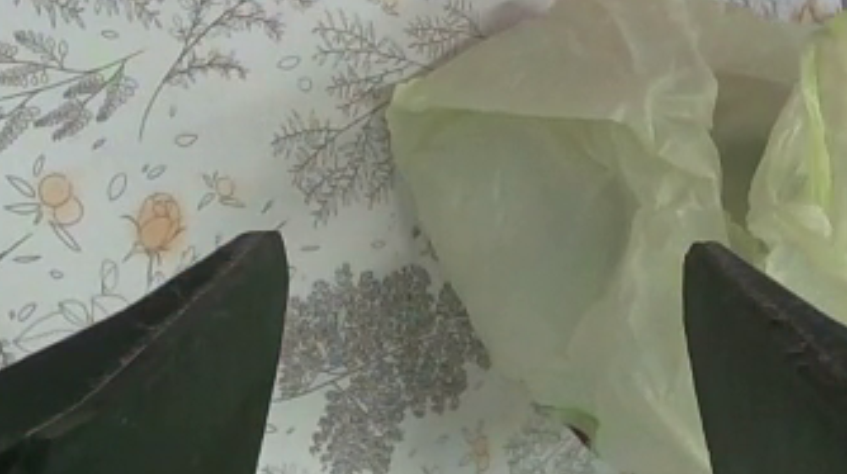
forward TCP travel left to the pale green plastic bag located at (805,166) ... 14.1 centimetres
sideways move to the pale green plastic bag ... Right by 11.4 centimetres
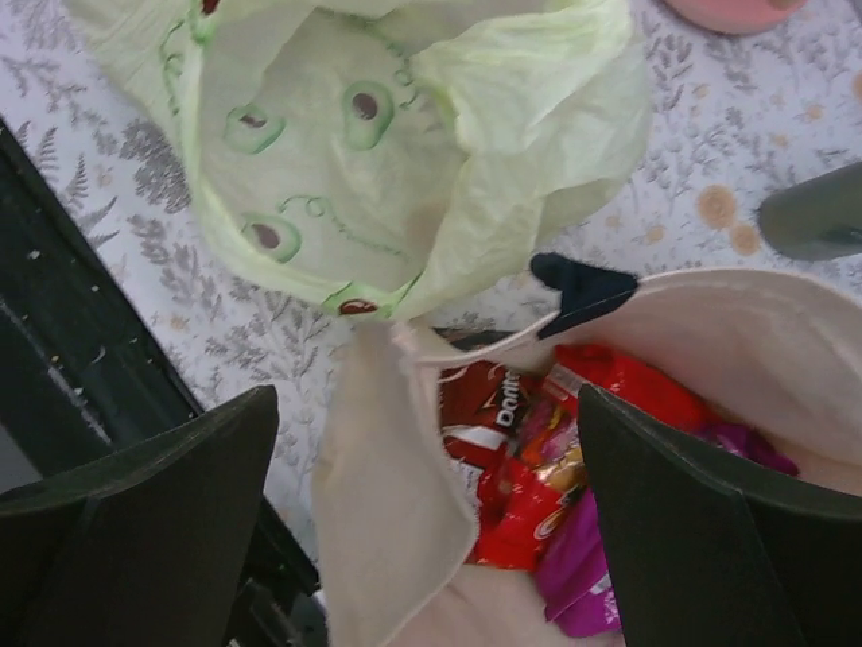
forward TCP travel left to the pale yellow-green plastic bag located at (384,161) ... 31.4 centimetres
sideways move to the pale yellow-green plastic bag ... Left by 4.0 centimetres
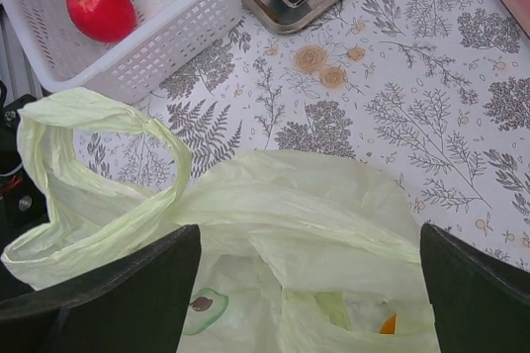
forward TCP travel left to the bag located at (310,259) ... 1.4 centimetres
